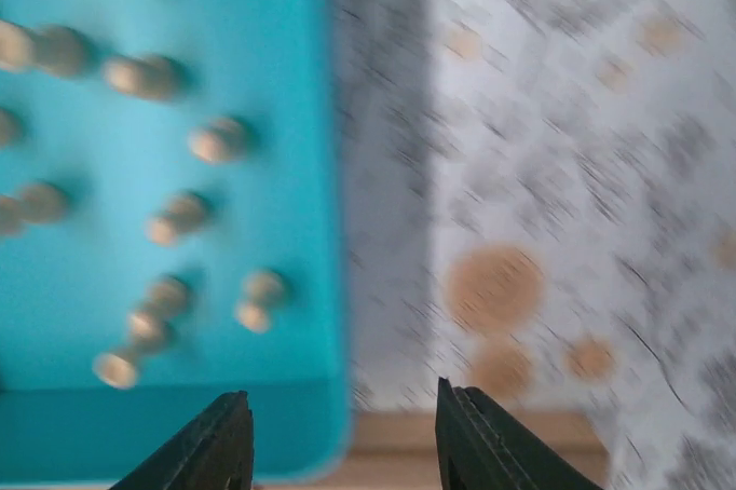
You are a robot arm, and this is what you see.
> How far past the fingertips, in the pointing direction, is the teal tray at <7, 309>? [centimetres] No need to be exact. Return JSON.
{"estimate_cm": 9}
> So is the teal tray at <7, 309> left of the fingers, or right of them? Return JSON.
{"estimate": "left"}
